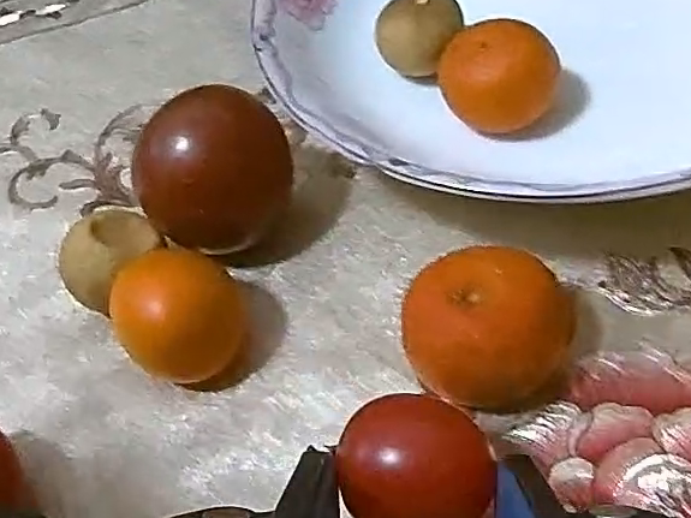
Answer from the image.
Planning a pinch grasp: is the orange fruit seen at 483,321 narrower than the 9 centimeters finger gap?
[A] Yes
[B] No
A
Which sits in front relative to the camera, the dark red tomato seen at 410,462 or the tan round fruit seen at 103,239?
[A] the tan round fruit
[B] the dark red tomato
B
